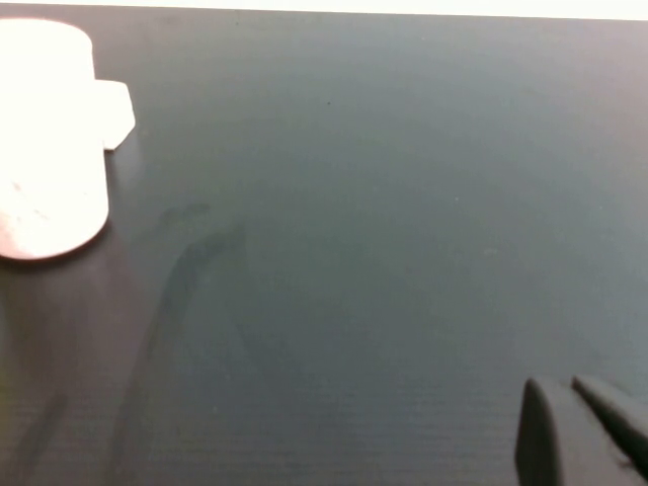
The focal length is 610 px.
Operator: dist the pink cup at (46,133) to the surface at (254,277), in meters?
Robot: 0.088m.
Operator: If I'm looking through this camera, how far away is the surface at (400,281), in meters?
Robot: 0.238m.
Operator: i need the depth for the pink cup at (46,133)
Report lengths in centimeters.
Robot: 20.1cm.
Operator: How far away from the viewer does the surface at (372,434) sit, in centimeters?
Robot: 18.8cm.
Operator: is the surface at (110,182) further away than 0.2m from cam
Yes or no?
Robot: Yes.
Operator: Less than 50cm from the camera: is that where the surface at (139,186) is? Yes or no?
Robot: Yes.
